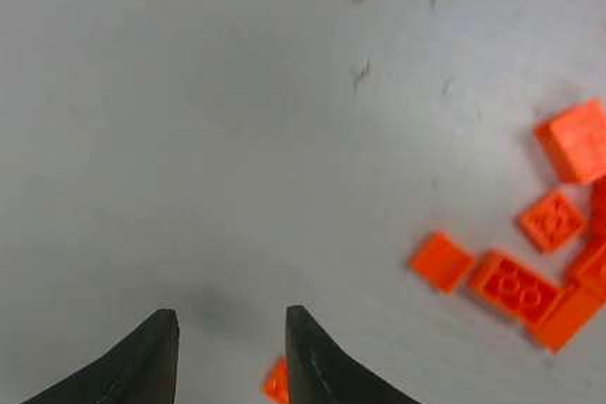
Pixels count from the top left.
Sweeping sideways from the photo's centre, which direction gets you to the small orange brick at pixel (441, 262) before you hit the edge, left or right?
right

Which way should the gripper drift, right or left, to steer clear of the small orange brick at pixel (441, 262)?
left

